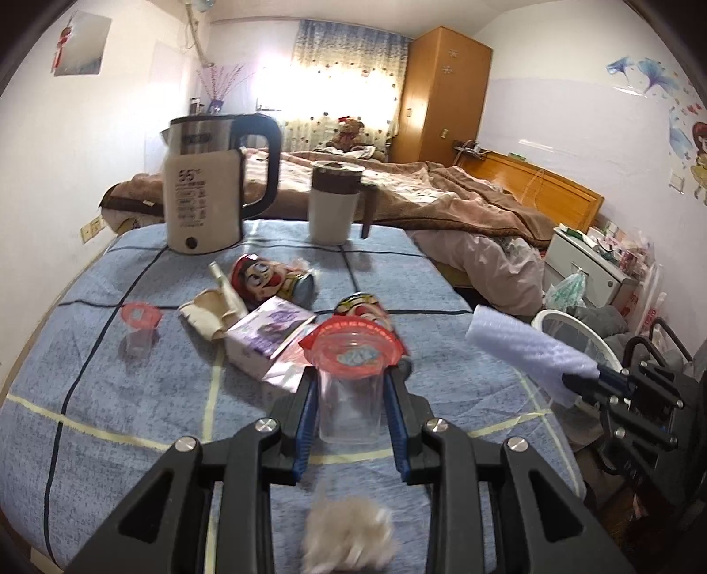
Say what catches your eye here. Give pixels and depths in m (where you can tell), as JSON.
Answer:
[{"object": "small carton", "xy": [270, 336], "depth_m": 0.214}, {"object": "mug", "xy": [334, 203], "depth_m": 0.416}, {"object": "blue tablecloth", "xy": [111, 398]}, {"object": "cream cloth", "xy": [212, 309], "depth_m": 0.253}, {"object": "kettle", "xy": [208, 194], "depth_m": 0.338}, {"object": "foam wrap sheet", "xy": [526, 349], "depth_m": 0.159}]

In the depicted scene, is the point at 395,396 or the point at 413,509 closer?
the point at 395,396

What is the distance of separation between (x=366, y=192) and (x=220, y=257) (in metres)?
0.246

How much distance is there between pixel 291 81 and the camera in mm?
2063

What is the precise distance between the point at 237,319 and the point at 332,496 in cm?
16.4

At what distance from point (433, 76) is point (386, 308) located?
7.938 ft

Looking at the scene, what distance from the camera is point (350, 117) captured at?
236.6cm

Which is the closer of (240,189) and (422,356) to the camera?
(422,356)

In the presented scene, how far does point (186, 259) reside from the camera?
14.12 inches

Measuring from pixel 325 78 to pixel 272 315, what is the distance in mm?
2999

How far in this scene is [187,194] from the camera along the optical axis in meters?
0.323

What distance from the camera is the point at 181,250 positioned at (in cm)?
37.4

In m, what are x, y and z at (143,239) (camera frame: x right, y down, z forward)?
(-0.384, -0.119, 0.390)

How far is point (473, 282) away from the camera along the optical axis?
963 millimetres

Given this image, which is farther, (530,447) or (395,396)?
(395,396)

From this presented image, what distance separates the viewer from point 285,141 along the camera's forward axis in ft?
7.897

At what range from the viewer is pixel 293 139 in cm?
241.6

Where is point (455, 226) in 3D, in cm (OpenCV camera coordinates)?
(36.4, -26.5, 85.6)
